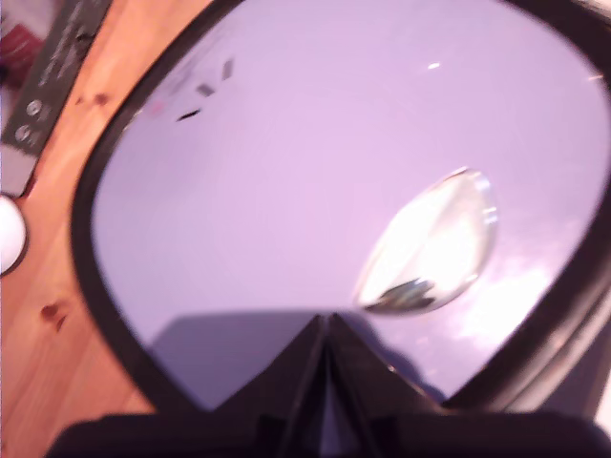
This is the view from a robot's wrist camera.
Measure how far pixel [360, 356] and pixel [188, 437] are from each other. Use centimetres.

5.4 centimeters

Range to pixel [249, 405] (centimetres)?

8.1 centimeters

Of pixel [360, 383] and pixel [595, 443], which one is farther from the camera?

pixel [360, 383]

